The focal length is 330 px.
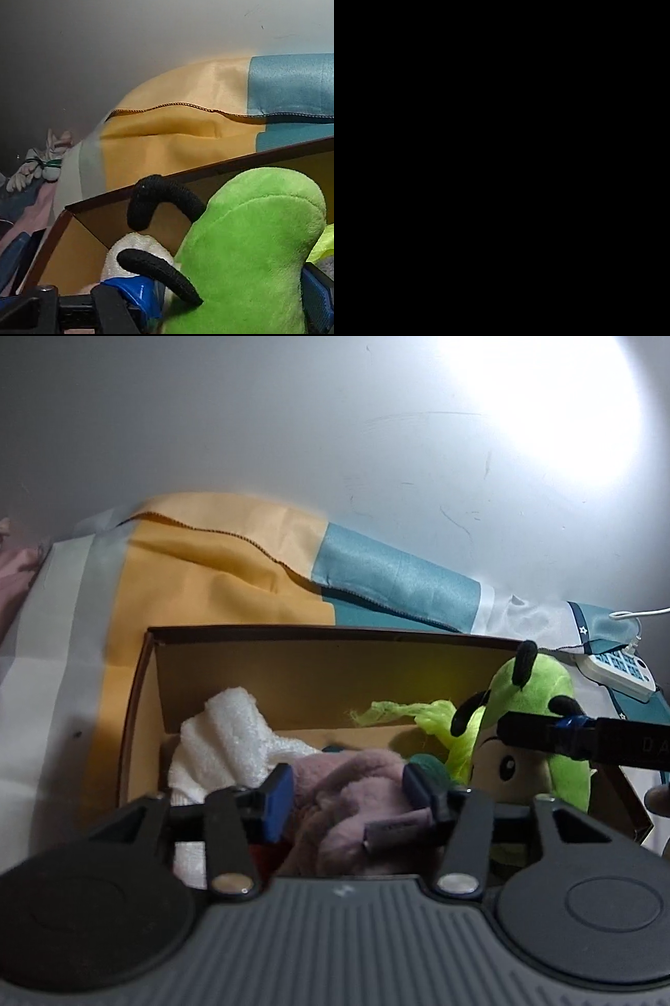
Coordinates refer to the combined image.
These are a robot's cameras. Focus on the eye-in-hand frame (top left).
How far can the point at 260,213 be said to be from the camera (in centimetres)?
11.5

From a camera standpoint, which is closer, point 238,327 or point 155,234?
point 238,327

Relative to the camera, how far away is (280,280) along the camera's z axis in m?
0.105

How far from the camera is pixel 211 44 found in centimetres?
46.2

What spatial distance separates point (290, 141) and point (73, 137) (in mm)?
543

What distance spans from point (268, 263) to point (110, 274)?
0.740 feet

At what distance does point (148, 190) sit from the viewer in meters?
0.135

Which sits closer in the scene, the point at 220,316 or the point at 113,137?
the point at 220,316

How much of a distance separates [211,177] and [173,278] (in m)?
0.161

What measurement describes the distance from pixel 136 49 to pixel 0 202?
0.533m

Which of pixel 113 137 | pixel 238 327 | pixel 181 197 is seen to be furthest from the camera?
pixel 113 137

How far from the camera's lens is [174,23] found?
0.463 m

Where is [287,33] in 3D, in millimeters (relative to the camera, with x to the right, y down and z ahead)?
(150, -179, 397)

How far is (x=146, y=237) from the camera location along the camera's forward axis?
339 mm

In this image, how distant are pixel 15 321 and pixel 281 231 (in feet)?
0.298

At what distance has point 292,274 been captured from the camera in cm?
10.8

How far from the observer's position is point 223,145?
421 millimetres

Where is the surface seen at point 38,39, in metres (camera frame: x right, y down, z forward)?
(-0.265, -0.250, 0.602)

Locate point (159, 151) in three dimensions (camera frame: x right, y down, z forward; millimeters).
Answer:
(-11, -22, 473)

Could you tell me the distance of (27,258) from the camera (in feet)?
1.894

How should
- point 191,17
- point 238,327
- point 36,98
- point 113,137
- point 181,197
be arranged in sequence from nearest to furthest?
point 238,327 → point 181,197 → point 191,17 → point 113,137 → point 36,98

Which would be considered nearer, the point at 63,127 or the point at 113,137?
the point at 113,137

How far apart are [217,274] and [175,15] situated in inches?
16.82
